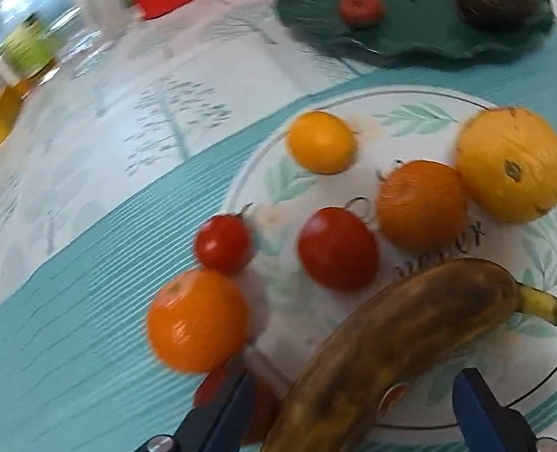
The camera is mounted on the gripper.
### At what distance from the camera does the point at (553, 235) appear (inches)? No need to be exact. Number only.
5

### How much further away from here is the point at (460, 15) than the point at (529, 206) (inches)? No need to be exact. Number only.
5

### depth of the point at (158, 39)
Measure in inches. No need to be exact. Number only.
14

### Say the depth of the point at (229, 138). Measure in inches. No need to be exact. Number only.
9

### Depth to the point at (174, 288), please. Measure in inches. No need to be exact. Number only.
6

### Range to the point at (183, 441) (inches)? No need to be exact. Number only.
3

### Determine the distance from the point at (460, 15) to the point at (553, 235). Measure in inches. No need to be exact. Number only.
8

